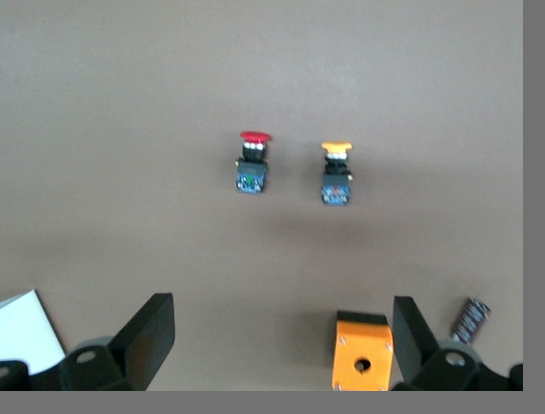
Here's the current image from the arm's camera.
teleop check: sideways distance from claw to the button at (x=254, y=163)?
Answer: The lateral move that lines the hand up with the button at (x=254, y=163) is 6.0 cm left.
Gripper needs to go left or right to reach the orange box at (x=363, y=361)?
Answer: Relative to the gripper, the orange box at (x=363, y=361) is on the right.
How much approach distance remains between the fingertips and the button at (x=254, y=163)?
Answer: The gripper's remaining advance to be level with the button at (x=254, y=163) is 32.7 cm.
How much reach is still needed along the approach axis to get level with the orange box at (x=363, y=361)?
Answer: The along-axis distance from the fingertips to the orange box at (x=363, y=361) works out to 29.5 cm.
